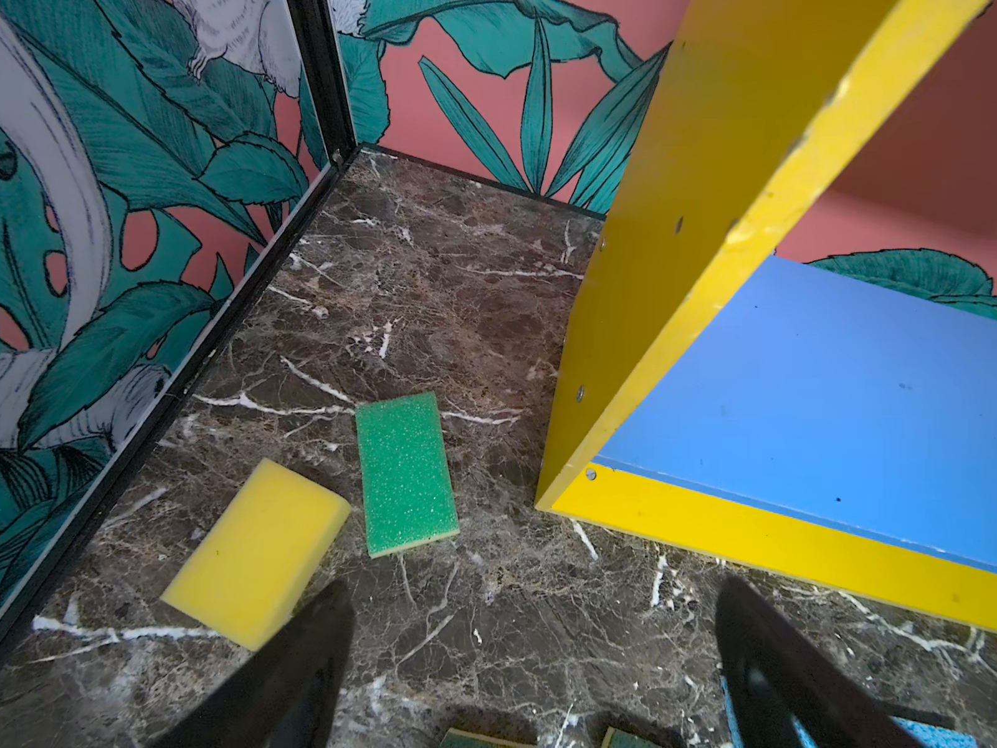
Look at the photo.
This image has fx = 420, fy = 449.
<question>Swiping the yellow block sponge located at 255,550 away from the gripper: left or right, from the camera's view?</question>
<answer>Left</answer>
<question>To bring the yellow block sponge located at 255,550 to the middle of the view, should the image content be dragged left or right?</question>
<answer>Right</answer>
